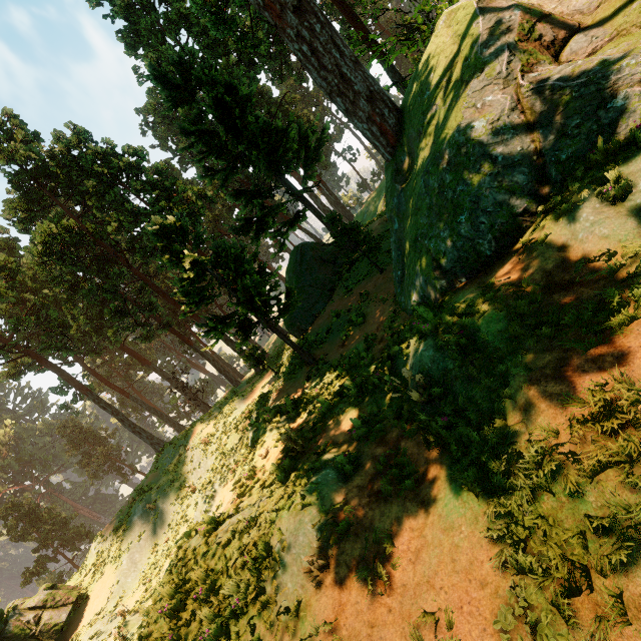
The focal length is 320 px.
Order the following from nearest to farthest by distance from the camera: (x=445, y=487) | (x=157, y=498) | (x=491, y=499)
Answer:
(x=491, y=499) < (x=445, y=487) < (x=157, y=498)

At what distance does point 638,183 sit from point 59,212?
37.2 metres

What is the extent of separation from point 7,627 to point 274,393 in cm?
2124

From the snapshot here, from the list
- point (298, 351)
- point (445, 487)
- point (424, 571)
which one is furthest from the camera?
point (298, 351)

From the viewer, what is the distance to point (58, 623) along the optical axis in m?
18.8

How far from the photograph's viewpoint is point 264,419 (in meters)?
12.1

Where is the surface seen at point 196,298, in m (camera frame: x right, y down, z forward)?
(-4.91, -0.85, 12.72)

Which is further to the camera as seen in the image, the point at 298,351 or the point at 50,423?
the point at 50,423

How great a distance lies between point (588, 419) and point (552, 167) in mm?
4872

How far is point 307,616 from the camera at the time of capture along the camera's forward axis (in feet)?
16.5

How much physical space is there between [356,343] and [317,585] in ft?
26.7

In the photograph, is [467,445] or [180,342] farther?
[180,342]

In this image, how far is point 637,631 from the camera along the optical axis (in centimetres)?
231

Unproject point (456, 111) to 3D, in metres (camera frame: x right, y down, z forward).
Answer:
(3.20, -4.93, 7.57)

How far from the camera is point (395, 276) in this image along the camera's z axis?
39.1 ft

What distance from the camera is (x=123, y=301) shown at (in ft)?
88.8

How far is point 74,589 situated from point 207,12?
124 feet

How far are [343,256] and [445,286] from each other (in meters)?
7.07

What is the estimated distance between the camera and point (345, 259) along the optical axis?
14.3m

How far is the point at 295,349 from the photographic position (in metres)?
14.5

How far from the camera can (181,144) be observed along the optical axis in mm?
51750

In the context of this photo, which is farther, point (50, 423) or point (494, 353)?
point (50, 423)

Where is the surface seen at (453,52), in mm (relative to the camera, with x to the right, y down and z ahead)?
(3490, -7047, 8430)
